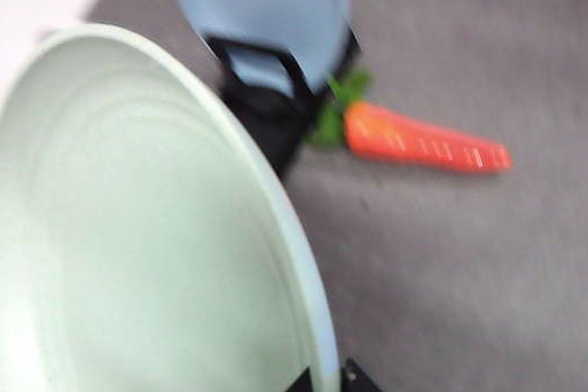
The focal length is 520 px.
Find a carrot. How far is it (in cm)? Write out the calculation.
Pixel: (382, 134)
Endpoints: (344, 123), (499, 171)
Apparent size = √((499 - 344)² + (171 - 123)²) = 162 px
Physical size ≈ 13.3 cm
Depth = focal length · physical size / apparent size = 520 · 13.3 / 162 = 42.7 cm
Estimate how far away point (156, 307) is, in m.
0.185
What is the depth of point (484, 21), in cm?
46.0
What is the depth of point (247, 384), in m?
0.164
